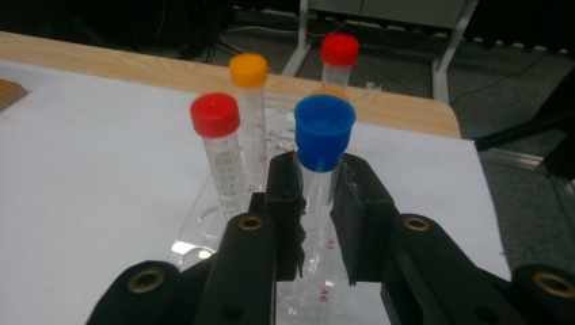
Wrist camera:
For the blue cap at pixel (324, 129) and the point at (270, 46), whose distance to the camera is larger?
point at (270, 46)
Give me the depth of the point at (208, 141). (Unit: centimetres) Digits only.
13.2
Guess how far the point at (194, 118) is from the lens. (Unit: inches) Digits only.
4.9
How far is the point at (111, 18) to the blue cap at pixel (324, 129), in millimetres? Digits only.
1653
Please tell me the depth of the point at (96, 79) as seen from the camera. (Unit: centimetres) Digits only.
36.4
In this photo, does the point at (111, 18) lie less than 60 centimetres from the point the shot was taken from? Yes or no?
No
